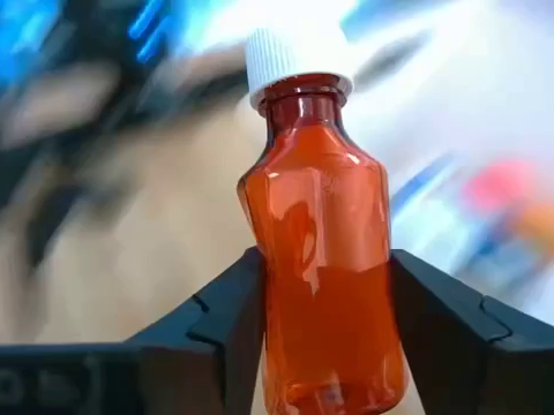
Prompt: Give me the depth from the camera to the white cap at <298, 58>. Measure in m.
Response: 0.096 m

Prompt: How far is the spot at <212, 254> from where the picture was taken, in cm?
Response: 42.5 cm

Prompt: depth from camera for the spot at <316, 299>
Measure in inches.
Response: 3.5 in

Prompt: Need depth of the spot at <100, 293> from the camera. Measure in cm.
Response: 40.5 cm

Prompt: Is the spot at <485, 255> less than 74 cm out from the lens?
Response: yep

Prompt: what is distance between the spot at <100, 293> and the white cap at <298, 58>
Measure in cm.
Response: 38.5 cm

